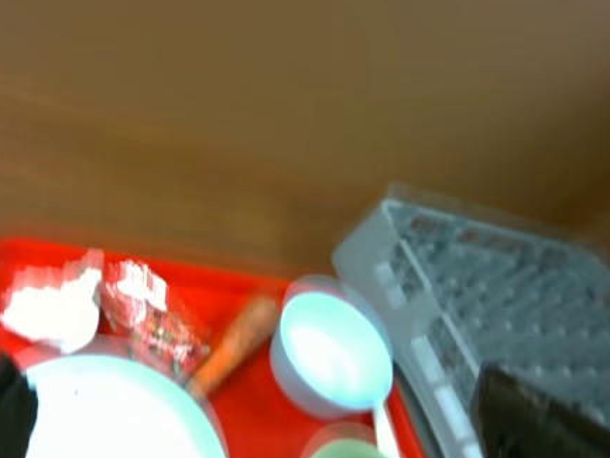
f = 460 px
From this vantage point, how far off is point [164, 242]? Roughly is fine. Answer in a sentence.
It's 19 inches away.

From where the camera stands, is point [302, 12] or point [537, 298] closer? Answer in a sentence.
Point [302, 12] is closer.

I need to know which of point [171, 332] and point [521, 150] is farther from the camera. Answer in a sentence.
Point [521, 150] is farther.

